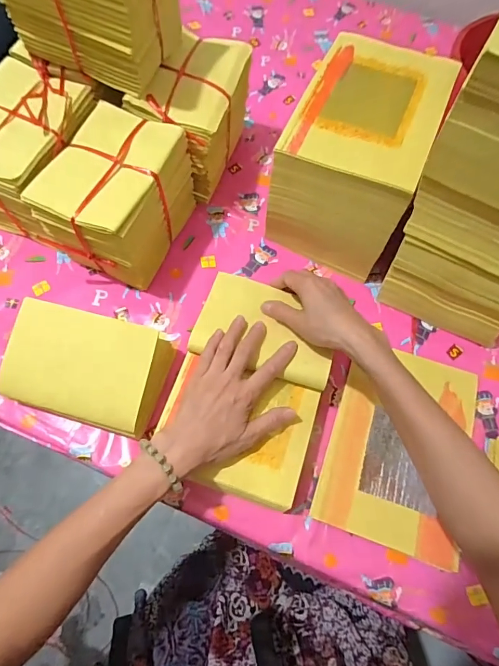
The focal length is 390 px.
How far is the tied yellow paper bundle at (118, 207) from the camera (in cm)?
50.6
